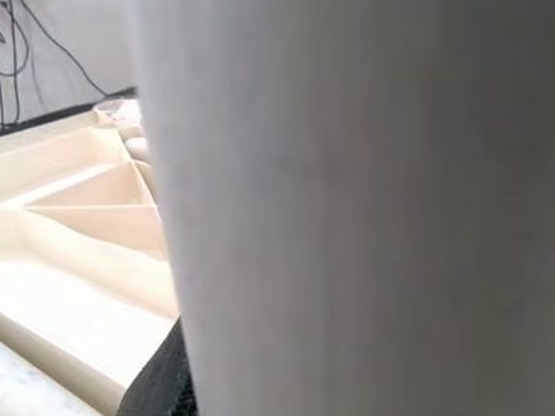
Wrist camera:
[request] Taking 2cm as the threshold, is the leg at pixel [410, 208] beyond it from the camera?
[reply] Yes.
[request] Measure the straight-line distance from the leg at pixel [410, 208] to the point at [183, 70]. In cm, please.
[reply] ~2.3cm.
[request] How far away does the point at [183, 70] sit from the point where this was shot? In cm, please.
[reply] ~4.5cm.
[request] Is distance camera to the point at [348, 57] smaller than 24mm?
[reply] No.
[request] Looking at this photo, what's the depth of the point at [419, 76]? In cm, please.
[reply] ~4.1cm.
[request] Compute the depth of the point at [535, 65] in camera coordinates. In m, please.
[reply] ~0.040m.
